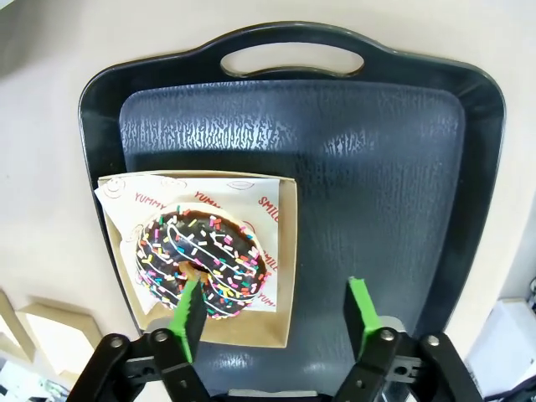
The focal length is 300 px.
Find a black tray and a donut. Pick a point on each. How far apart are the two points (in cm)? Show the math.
Black tray: at (389, 146), depth ~ 19.2 cm
Donut: at (193, 240), depth ~ 18.2 cm
Gap in the image plane ~ 14.2 cm
Depth gap = 19.2 - 18.2 = 1.0 cm
Total distance = sqrt(gap in the image plane**2 + depth gap**2) = sqrt(14.2**2 + 1.0**2) = 14.2 cm
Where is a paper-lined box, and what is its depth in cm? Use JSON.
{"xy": [263, 326], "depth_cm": 23.2}
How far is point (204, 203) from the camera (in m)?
0.181
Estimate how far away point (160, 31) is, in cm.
16.4
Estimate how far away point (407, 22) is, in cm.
15.6
